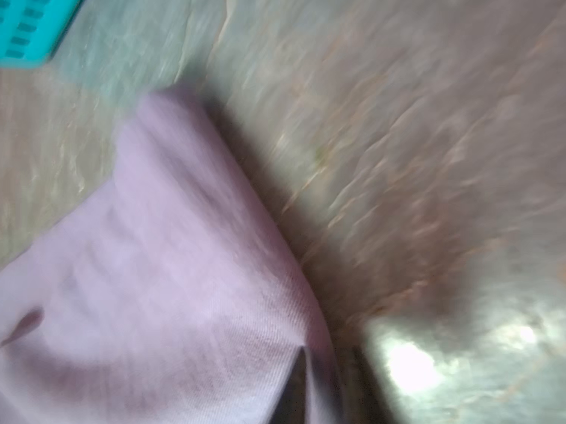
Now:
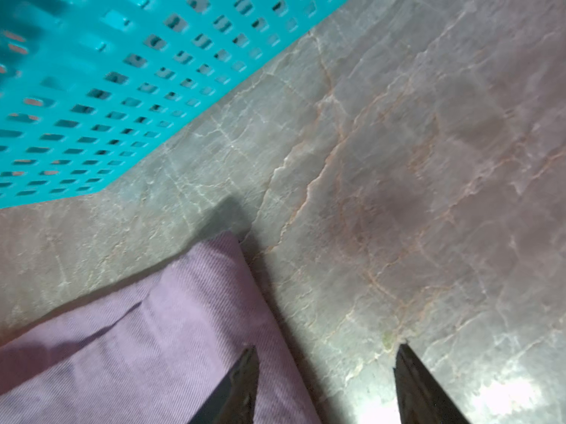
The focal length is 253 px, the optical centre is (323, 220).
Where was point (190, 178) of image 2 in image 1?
[117, 30]
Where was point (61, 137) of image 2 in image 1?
out of view
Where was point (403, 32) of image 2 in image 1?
out of view
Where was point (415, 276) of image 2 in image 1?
[344, 75]
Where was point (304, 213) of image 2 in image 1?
[226, 34]
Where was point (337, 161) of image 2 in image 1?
out of view
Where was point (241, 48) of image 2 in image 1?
out of view
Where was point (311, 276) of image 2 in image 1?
[240, 106]
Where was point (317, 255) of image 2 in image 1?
[243, 81]
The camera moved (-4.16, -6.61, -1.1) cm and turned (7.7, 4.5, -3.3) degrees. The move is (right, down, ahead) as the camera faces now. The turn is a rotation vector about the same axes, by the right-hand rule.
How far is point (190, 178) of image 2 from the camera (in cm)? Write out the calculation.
Same point in image 1: (117, 30)
Lens distortion: small, but non-square pixels can throw off triangulation
Depth: about 16.2 cm
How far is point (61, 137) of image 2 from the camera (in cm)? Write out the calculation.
Same point in image 1: out of view, so can't triangulate
Depth: about 11.1 cm
